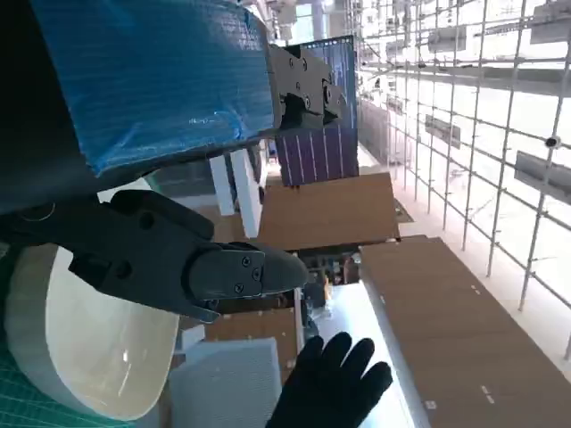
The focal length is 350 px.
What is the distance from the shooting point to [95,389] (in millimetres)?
341

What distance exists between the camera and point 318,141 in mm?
1496

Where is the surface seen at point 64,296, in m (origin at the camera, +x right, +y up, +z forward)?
(-0.202, -0.074, 0.319)

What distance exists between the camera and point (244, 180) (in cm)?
135.0

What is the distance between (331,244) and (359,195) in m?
0.78

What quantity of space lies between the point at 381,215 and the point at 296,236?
1.05m

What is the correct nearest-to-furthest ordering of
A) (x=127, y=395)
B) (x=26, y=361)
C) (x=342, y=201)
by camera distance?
(x=26, y=361) < (x=127, y=395) < (x=342, y=201)

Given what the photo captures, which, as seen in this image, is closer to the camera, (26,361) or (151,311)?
(26,361)

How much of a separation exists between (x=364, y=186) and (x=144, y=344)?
4.22 metres

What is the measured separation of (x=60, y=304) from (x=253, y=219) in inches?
44.49

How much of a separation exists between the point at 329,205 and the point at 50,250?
4.15m

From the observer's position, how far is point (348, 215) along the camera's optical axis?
4233 mm

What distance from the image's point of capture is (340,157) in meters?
1.54

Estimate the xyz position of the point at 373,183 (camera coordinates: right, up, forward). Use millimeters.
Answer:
(1132, 419, 4450)

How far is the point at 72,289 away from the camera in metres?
0.33

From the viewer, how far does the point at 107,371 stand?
36.9 centimetres

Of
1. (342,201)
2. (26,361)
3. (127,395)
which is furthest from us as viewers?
(342,201)

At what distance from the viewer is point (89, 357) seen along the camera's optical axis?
0.34 metres

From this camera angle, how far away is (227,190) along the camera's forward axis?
1.39m

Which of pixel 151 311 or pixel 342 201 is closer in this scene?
pixel 151 311

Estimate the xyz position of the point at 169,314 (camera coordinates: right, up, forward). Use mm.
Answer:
(-148, -126, 448)
